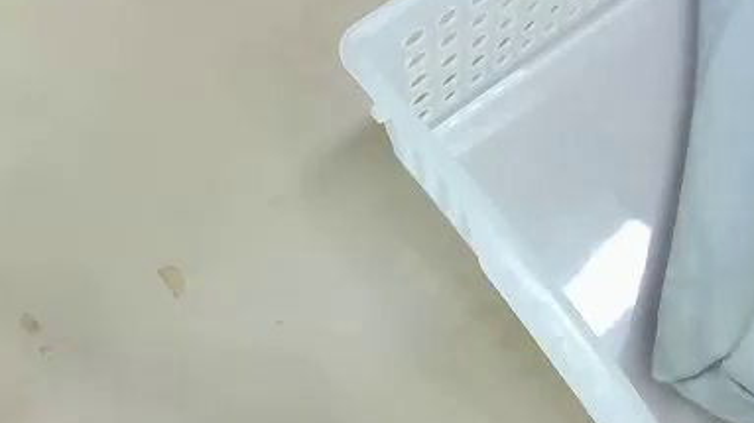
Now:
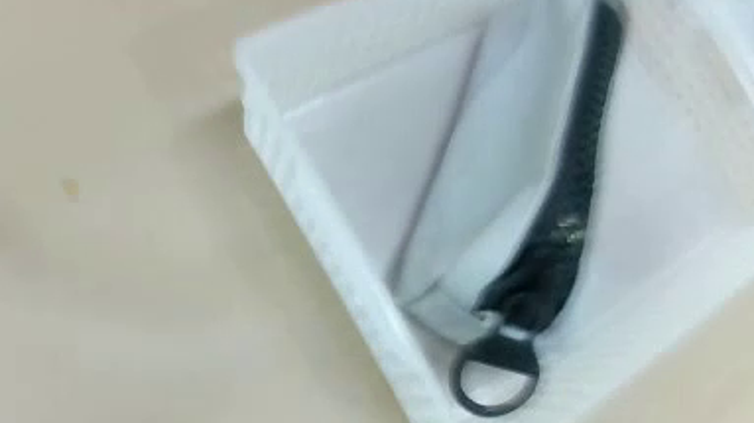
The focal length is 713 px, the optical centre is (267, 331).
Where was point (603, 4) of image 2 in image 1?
out of view
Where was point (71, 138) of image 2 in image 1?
[165, 209]
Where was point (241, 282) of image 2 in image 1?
[427, 381]
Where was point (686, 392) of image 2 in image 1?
out of view
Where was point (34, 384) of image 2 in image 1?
out of view
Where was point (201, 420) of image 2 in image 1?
out of view
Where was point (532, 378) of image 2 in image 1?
out of view
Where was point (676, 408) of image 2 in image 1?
out of view
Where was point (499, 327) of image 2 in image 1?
out of view
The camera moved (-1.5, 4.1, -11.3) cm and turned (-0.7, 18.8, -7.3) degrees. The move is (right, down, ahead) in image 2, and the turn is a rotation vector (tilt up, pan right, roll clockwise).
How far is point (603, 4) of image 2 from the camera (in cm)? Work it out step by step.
Same point in image 1: out of view, so can't triangulate
Depth ≈ 31.8 cm
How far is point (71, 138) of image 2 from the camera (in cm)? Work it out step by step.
Same point in image 1: (165, 209)
Lens distortion: too large to triangulate
Depth ≈ 35.5 cm
